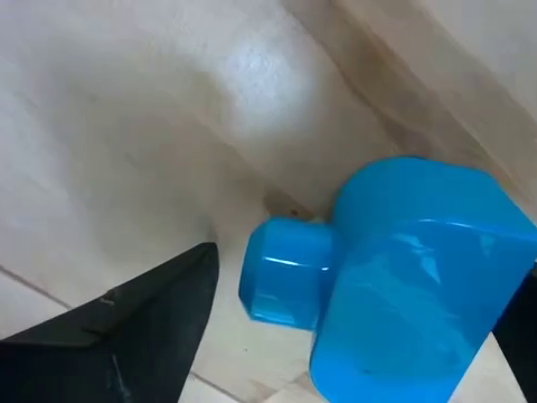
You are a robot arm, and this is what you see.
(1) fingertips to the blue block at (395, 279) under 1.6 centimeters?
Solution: No.
